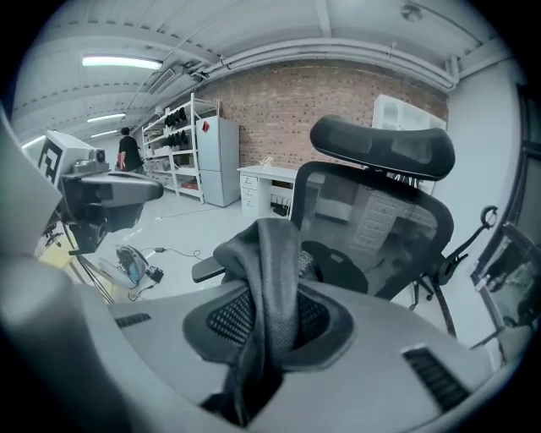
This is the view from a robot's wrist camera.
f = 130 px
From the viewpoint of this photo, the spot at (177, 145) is 193cm away.
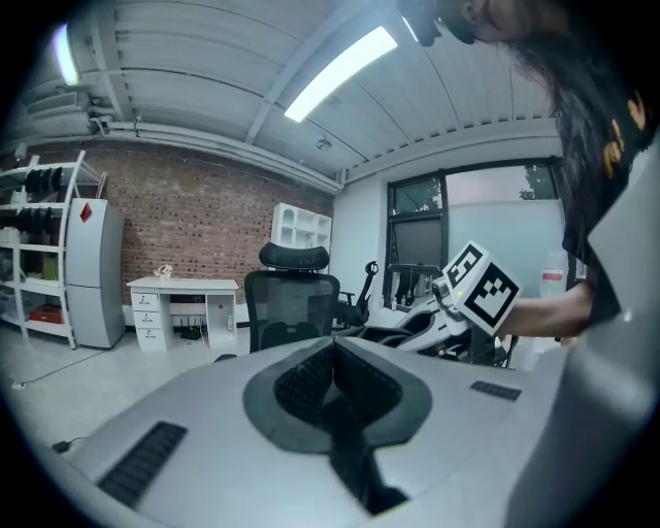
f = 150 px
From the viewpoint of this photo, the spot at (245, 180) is 199cm away.
